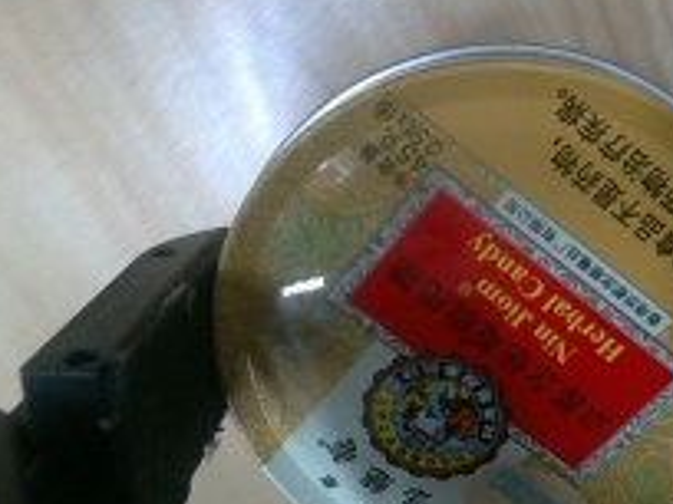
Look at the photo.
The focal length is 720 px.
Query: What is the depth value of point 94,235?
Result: 139 mm
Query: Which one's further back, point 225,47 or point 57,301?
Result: Point 57,301
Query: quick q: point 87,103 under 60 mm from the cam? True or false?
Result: False
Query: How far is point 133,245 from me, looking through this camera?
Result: 138 mm
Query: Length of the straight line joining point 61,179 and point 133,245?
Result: 17 mm
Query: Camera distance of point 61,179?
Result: 136 mm
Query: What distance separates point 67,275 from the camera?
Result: 144 mm
